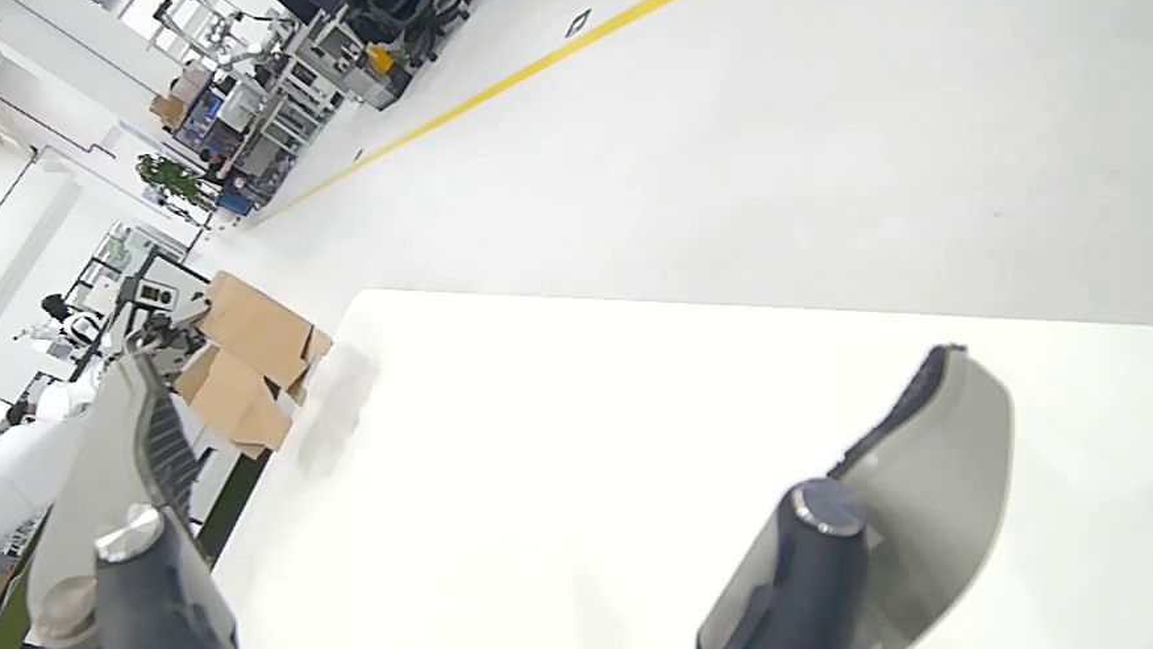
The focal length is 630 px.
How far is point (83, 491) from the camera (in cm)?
8.8
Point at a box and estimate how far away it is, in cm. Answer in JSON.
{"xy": [253, 327], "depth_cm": 74.5}
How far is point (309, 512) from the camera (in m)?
0.652
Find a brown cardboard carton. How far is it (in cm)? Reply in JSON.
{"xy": [230, 399], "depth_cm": 71.0}
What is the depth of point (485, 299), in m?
0.595
